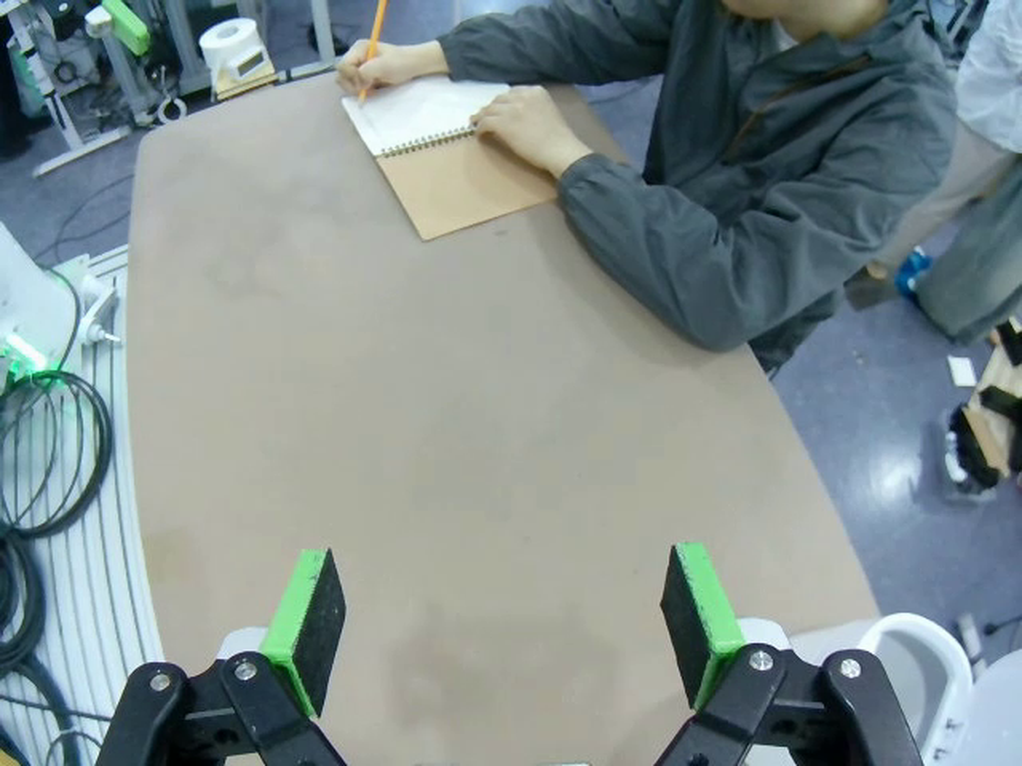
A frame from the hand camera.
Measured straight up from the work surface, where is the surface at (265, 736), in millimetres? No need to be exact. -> 360 mm.
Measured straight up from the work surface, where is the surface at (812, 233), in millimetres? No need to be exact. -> 134 mm.
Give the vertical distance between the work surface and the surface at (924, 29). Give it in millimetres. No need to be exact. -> 296 mm.
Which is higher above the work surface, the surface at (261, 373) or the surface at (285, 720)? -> The surface at (285, 720).
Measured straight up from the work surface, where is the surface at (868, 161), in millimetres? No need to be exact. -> 186 mm.
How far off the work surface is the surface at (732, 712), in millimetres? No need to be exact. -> 367 mm.
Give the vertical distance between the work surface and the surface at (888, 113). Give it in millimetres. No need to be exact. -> 223 mm.
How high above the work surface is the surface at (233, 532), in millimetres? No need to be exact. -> 0 mm.
